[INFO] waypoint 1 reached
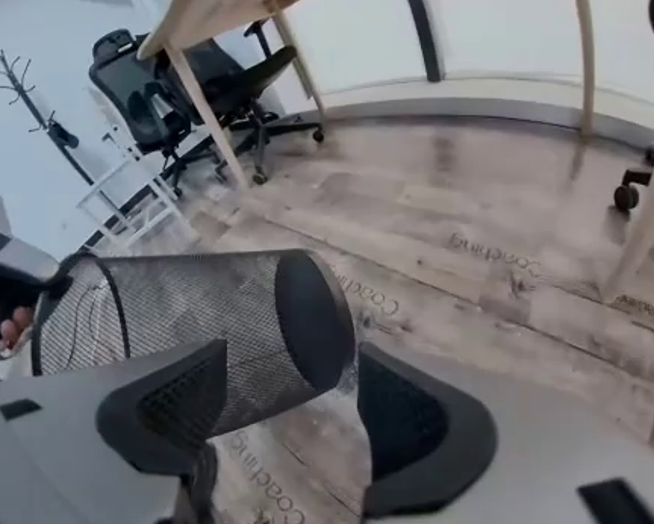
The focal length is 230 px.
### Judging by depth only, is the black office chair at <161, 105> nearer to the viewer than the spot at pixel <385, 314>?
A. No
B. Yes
A

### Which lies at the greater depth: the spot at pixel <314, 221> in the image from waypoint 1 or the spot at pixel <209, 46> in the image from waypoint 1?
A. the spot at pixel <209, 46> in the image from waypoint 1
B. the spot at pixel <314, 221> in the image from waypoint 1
A

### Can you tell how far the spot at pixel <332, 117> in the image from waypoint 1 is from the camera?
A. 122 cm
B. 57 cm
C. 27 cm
A

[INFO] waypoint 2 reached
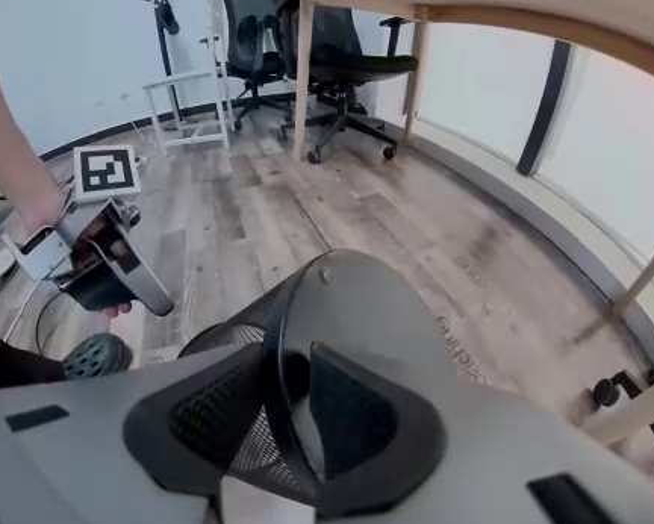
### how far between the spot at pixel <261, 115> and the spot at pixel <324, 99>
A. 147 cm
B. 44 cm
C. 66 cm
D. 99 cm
C

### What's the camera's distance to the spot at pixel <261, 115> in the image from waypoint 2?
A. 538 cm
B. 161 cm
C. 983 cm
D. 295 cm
B

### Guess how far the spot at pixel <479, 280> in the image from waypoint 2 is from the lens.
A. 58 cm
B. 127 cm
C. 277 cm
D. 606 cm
A

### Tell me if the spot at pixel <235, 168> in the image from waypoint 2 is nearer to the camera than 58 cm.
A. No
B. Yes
A

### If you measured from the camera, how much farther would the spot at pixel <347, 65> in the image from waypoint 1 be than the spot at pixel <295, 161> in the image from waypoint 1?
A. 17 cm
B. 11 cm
A

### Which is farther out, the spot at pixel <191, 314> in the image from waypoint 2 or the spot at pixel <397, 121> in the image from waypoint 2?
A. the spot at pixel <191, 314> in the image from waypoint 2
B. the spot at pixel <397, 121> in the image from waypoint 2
B

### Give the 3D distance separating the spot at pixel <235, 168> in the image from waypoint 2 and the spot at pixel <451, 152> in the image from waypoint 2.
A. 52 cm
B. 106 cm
B

